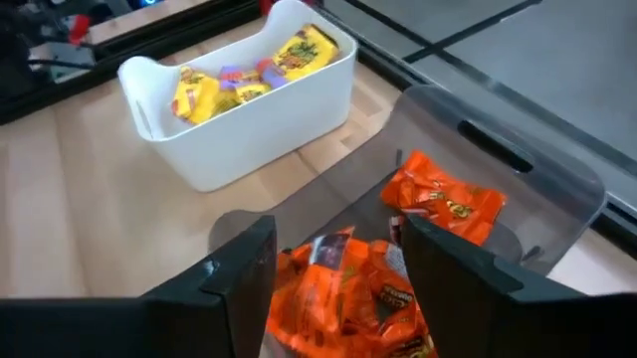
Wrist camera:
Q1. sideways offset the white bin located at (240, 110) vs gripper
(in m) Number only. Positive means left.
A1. +0.069

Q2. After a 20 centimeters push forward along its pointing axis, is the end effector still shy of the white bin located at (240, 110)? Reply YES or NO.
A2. NO

